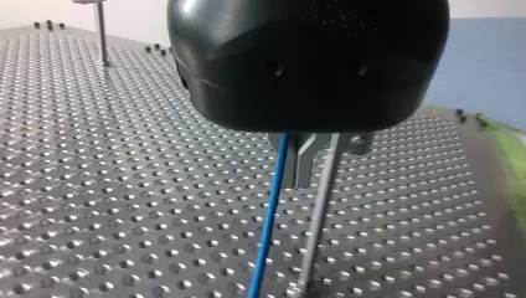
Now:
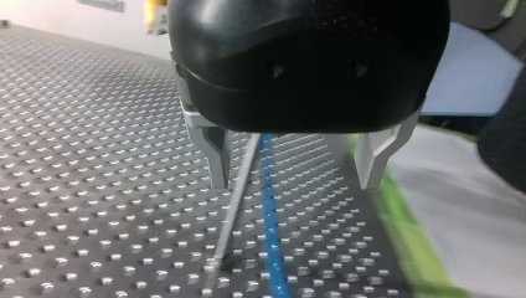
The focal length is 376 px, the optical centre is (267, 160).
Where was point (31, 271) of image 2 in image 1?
[128, 263]
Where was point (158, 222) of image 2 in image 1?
[252, 235]
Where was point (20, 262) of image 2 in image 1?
[123, 253]
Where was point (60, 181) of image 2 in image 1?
[177, 185]
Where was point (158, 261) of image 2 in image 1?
[239, 274]
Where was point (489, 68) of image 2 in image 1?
out of view
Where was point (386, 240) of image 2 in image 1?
out of view
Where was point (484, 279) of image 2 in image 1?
out of view
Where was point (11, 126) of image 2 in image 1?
[155, 134]
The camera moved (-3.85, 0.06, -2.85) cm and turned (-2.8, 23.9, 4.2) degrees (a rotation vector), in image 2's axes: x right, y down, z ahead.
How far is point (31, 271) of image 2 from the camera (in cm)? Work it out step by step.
Match in image 1: (128, 263)
Lens distortion: small
With the camera's turn undone = (128, 263) rotated by (2.8, -23.9, -4.2) degrees = (-83, 290)
Parallax in x = -83 − 31 = -114 px
Pixels from centre = -83 − 267 = -350 px
Depth = (focal length × move right − pixels from centre × move ahead) ÷ parallax = (376 × (-3.85) − (-350) × (-2.85)) ÷ (-114) = (-1447.6 − 997.5) ÷ (-114) = -2445.1 ÷ (-114) = 21.4 cm
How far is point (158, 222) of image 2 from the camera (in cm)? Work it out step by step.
Match in image 1: (252, 235)
Lens distortion: small
With the camera's turn undone = (252, 235) rotated by (2.8, -23.9, -4.2) degrees = (89, 230)
Parallax in x = 89 − 158 = -69 px
Pixels from centre = 89 − 267 = -178 px
Depth = (focal length × move right − pixels from centre × move ahead) ÷ parallax = (376 × (-3.85) − (-178) × (-2.85)) ÷ (-69) = (-1447.6 − 507.3) ÷ (-69) = -1954.9 ÷ (-69) = 28.3 cm
